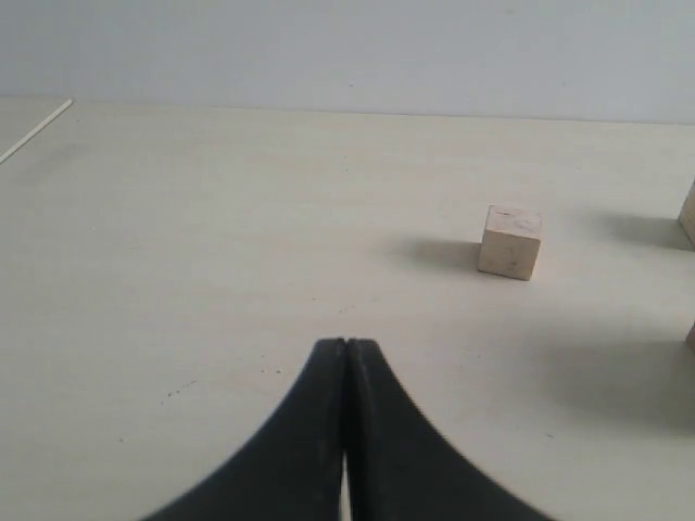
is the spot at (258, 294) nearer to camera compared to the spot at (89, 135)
yes
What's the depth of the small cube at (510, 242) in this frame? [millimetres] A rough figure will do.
Depth: 395 millimeters.
